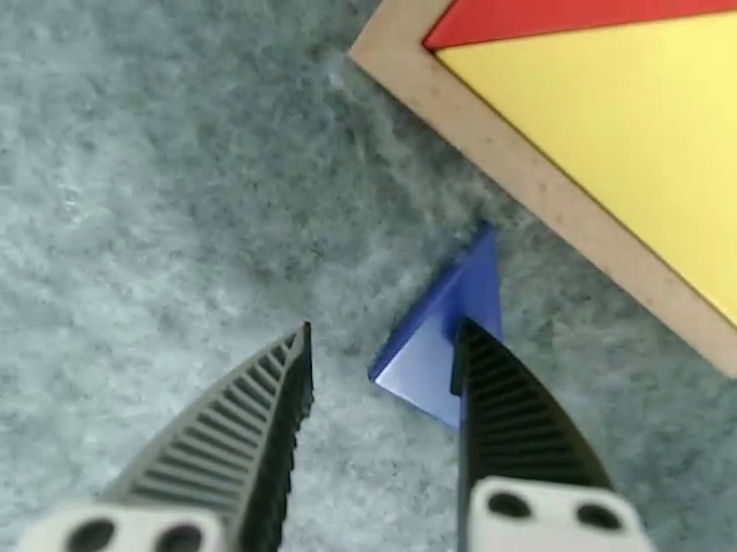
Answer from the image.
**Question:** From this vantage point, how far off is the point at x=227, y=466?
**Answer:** Approximately 8.5 cm

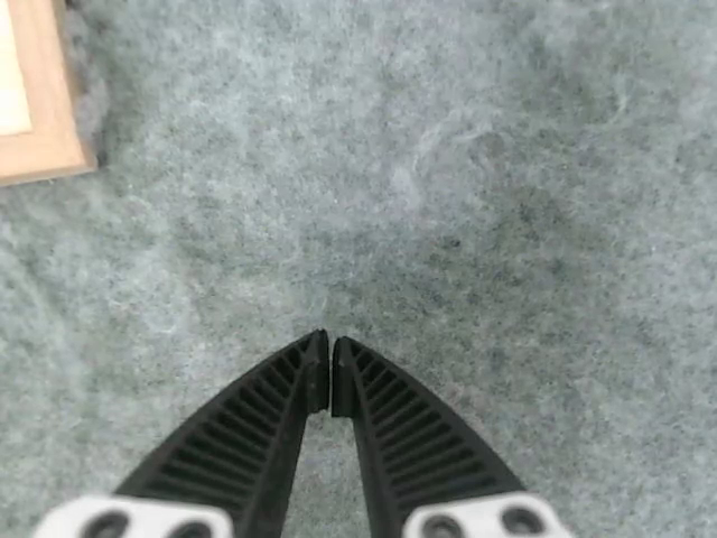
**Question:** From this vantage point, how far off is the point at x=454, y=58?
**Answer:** Approximately 14.2 cm

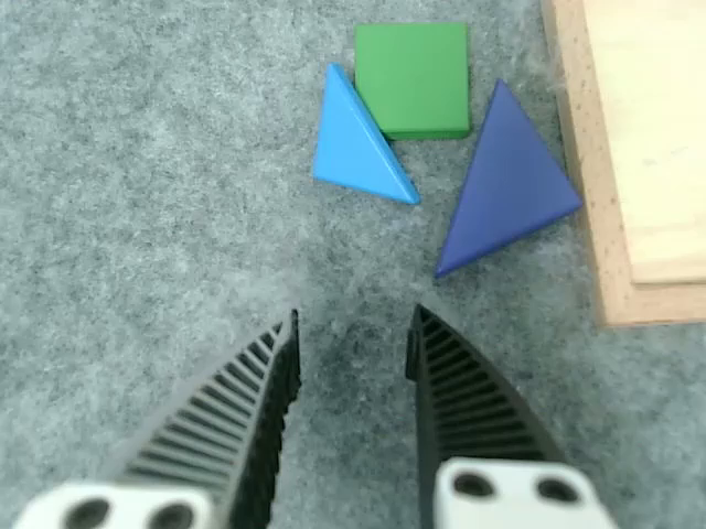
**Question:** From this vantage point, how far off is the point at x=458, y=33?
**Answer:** Approximately 15.9 cm

